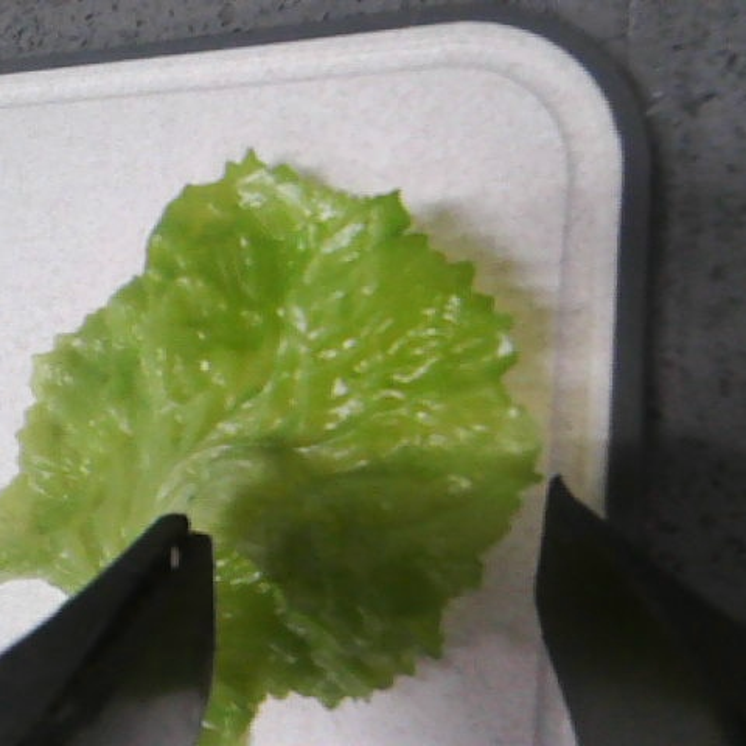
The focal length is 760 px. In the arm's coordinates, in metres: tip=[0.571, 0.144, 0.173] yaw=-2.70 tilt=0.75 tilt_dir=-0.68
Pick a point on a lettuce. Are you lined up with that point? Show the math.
Lettuce: pixel (297, 406)
Spot straight below the gripper: (413, 567)
Gap right in the picture ~ -0.019 m
Gap up in the picture ~ 0.029 m
Picture right, in the arm's axes = (cos(yaw), sin(yaw)) = (cos(-2.70), sin(-2.70)) = (-0.904, -0.427)
Picture up, in the arm's axes = (-sin(yaw), cos(yaw)) = (0.427, -0.904)
Move = gap right * picture right + gap up * picture up = -0.019 * (-0.904, -0.427) + 0.029 * (0.427, -0.904) = (0.030, -0.018) m
New position = tip + move = (0.571, 0.144) + (0.030, -0.018) = (0.601, 0.126) m
Length of the move = sqrt(0.030**2 + (-0.018)**2) = 0.035 m
Lined up (within 0.02 m)? 0.035 >= 0.02, so no
